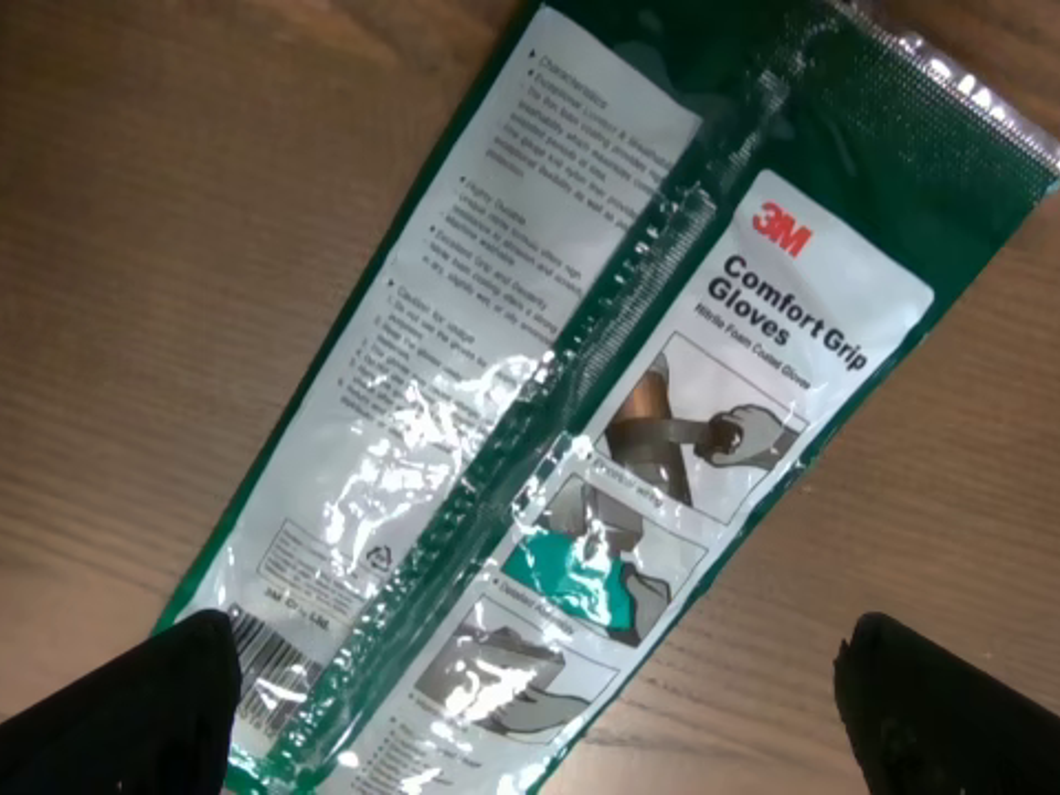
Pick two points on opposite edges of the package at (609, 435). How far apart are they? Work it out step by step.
Physical size ≈ 13.1 cm
Endpoints: (384, 239), (736, 545)
Size in pixels = √((736 − 384)² + (545 − 239)²) = 466 px
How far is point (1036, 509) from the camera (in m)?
0.214
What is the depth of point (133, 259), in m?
0.204
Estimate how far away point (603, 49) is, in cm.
17.6
